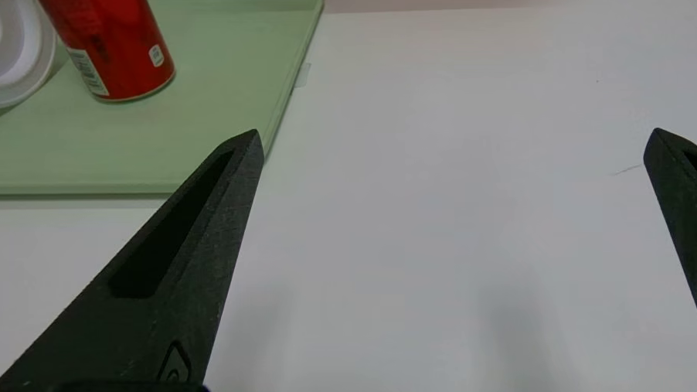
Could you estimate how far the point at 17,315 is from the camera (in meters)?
0.240

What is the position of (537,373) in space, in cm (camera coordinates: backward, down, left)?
(-18.4, 6.7, -7.1)

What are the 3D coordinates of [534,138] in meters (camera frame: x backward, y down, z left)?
(-0.278, -0.033, -0.107)

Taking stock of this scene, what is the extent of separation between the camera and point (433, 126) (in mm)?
298

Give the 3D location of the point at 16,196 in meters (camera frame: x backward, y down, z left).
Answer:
(-0.300, 0.000, 0.182)

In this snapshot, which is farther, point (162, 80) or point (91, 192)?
point (162, 80)

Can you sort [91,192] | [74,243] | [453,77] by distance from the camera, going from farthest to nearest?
[453,77], [91,192], [74,243]

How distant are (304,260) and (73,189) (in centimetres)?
14.3

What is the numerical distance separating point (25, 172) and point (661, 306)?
0.341 meters

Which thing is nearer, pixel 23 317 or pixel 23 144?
pixel 23 317

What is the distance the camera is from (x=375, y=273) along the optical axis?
22.8 cm

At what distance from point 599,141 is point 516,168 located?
0.054 meters

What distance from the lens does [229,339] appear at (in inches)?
8.51

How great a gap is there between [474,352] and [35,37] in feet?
1.204

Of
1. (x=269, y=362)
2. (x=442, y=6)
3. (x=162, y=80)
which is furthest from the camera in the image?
(x=442, y=6)

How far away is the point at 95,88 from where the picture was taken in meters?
0.345

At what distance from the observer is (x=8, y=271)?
0.260 meters

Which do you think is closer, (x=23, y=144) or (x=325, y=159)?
(x=325, y=159)

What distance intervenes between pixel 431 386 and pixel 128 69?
0.894 ft

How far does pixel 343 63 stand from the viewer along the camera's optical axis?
36.3 cm

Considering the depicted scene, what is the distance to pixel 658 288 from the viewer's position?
0.655ft

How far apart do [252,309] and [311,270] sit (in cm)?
3.0

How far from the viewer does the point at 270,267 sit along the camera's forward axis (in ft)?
0.785
